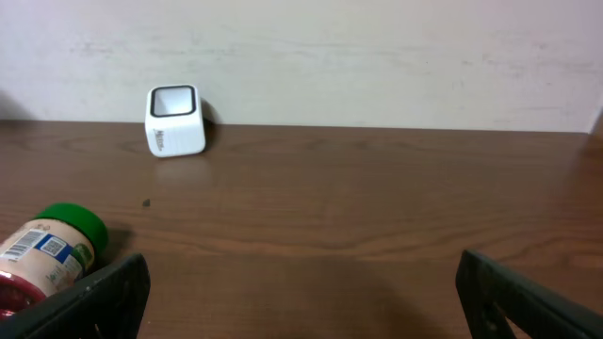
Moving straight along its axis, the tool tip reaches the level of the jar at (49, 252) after 117 mm.
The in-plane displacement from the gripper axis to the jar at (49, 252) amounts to 198 mm left and 90 mm down.
